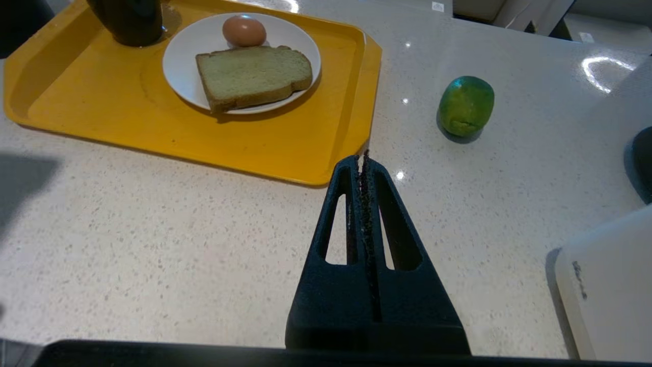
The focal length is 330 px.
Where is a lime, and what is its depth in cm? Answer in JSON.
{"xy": [467, 98], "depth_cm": 35.8}
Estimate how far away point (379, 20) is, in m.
0.52
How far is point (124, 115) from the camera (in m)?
0.37
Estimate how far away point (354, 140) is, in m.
0.35
